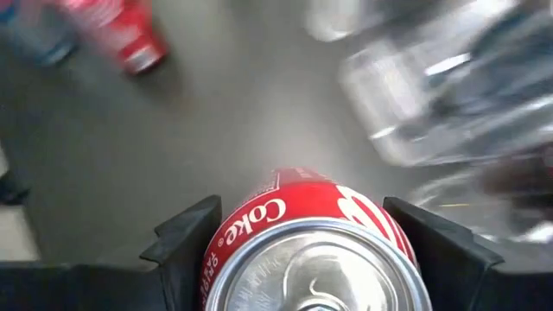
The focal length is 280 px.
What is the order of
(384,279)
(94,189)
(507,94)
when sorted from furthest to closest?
1. (507,94)
2. (94,189)
3. (384,279)

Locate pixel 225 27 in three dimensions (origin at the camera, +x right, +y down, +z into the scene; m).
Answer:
(-0.060, -0.158, 0.335)

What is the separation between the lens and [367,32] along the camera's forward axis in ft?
1.101

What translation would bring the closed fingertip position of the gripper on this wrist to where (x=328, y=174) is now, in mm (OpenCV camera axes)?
(46, -1, 191)

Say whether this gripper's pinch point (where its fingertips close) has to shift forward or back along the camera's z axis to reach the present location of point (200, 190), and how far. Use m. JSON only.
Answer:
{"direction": "forward", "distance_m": 0.185}

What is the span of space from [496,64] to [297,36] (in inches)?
9.40

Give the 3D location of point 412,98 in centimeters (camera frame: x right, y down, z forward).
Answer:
(15.7, -6.8, 31.9)

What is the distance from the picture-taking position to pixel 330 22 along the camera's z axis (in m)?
0.337

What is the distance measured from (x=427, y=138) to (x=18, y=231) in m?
0.443

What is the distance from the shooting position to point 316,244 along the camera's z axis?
0.066 metres

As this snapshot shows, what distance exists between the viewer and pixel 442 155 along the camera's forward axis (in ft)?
1.001

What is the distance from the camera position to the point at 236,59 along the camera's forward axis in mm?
326

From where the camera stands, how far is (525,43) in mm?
333

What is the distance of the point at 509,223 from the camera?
29.1 cm

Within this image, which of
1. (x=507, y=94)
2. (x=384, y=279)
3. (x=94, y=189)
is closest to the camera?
(x=384, y=279)

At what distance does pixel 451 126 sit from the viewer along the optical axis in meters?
0.312

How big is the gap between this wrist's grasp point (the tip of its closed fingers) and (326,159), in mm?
199

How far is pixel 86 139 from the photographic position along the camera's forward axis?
30.3 cm

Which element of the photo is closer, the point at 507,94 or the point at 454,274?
the point at 454,274

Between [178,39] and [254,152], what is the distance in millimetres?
166

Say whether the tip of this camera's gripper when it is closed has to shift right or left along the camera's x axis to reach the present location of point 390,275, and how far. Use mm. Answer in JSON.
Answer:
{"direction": "right", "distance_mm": 17}

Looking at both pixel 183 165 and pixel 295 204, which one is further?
pixel 183 165

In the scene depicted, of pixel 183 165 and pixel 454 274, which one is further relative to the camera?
pixel 183 165

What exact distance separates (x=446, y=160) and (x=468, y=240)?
273 millimetres

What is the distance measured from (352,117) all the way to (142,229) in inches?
10.02

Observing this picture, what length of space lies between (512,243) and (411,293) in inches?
12.33

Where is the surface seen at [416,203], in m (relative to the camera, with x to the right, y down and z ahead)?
(0.148, 0.048, 0.294)
